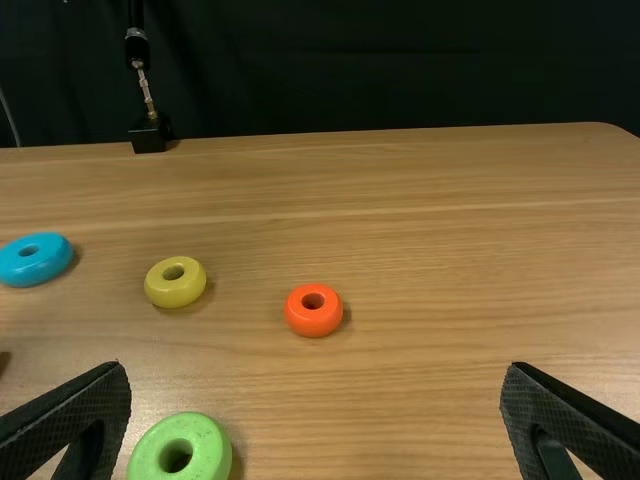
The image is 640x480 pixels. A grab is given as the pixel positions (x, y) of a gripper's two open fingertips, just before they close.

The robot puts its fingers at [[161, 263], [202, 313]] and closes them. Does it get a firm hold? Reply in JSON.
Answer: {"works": true}

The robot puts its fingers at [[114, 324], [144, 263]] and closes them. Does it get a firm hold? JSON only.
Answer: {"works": false, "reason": "misses"}

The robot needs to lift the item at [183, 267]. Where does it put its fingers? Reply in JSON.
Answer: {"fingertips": [[135, 303], [218, 274]]}

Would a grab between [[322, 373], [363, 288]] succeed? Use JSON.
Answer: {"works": false, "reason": "slips"}

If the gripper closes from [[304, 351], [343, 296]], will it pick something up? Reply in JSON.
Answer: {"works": true}

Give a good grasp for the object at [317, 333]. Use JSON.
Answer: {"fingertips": [[272, 319], [357, 315]]}

